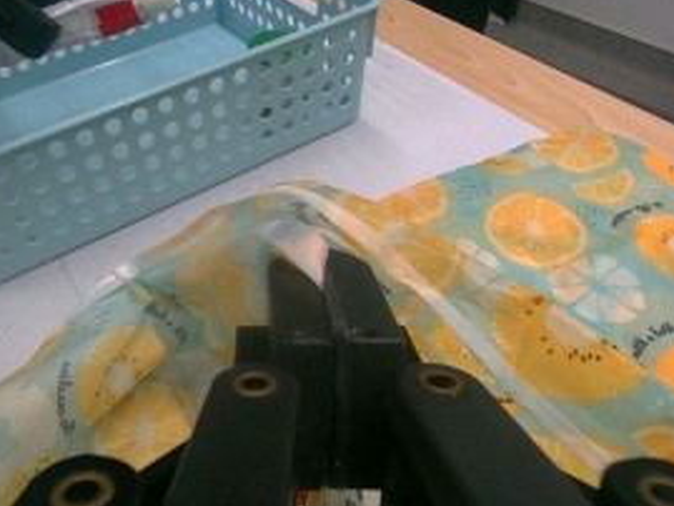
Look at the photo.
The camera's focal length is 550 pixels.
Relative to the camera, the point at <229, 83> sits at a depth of 28.7 centimeters.
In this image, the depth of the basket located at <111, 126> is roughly 25.7 centimeters.
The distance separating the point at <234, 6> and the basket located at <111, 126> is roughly 24.1 centimeters.
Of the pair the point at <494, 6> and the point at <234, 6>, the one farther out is the point at <494, 6>.
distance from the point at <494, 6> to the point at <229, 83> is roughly 186.8 centimeters
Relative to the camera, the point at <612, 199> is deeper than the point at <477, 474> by 26.0 centimeters.
